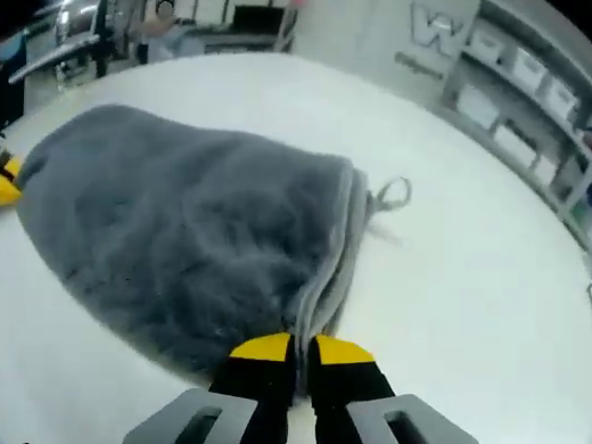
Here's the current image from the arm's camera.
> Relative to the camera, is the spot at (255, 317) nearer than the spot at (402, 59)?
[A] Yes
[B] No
A
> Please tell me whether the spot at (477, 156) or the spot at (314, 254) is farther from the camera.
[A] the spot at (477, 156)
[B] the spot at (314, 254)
A
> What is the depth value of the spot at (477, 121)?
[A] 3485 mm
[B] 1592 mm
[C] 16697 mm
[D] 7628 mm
B
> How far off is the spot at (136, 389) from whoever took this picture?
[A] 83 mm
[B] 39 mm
A
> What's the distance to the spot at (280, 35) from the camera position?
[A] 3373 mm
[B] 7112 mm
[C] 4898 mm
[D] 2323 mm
D
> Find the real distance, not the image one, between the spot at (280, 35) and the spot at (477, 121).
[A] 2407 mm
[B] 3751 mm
A
